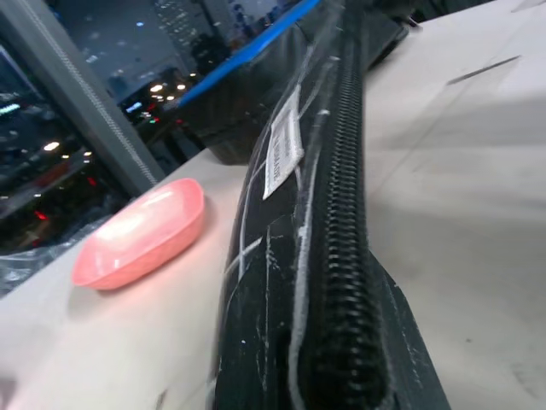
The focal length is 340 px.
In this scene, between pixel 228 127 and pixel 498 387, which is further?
pixel 228 127

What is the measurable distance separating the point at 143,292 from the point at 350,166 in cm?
30.3

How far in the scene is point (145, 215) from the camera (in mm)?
418

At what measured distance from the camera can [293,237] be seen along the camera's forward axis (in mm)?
68

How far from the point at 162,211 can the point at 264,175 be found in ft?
1.110

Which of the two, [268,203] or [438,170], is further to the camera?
[438,170]

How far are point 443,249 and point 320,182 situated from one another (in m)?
0.149

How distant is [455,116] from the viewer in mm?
315

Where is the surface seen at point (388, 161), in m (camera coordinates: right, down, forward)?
(0.105, -0.043, 0.305)

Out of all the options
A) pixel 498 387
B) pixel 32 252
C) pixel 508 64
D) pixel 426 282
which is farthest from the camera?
pixel 32 252

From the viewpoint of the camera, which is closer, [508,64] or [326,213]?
[326,213]

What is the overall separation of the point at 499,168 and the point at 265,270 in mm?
222

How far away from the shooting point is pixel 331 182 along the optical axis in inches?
2.79

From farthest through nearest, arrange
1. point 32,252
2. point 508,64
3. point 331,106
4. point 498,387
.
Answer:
point 32,252 > point 508,64 > point 498,387 > point 331,106

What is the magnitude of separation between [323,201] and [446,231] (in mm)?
163

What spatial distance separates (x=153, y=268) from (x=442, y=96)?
13.96 inches

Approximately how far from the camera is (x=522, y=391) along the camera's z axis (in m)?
0.120

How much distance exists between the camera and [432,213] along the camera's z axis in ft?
0.720

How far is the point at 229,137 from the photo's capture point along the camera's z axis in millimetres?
454

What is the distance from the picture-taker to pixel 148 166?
0.801 m

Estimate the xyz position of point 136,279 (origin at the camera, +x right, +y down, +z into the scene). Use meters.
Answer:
(-0.143, 0.075, 0.355)

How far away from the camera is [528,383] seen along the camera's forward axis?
0.398ft

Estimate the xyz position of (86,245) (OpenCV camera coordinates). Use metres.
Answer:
(-0.208, 0.041, 0.374)
